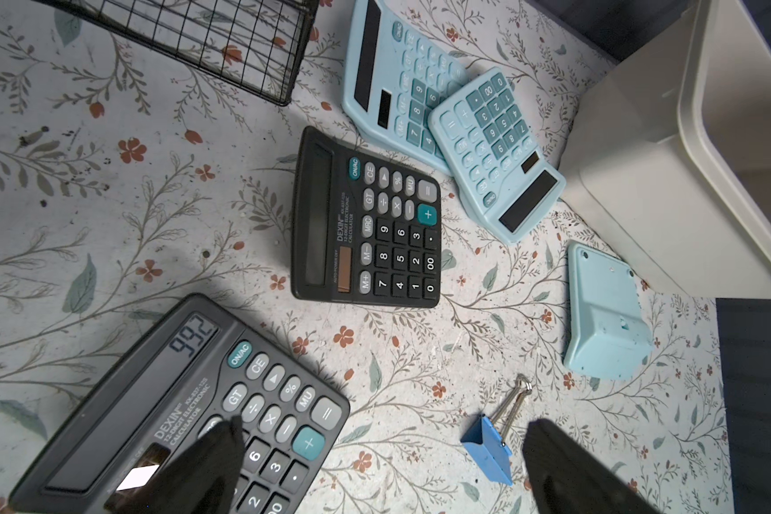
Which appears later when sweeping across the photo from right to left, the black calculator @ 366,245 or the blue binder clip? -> The black calculator
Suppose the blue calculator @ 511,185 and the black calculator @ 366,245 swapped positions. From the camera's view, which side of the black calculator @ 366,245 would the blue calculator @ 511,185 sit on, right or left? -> Left
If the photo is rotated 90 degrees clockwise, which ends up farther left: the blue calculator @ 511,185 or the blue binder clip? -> The blue binder clip
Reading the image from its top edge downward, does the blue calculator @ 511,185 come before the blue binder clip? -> Yes
